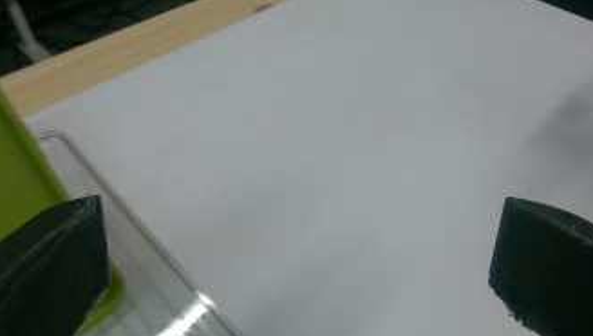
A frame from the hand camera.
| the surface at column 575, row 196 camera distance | 31.2cm. |
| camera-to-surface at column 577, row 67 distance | 42.4cm. |
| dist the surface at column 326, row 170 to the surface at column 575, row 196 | 19.0cm. |
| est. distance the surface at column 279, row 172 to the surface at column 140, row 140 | 11.2cm. |
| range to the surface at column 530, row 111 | 37.1cm. |
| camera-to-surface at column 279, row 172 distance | 29.3cm. |
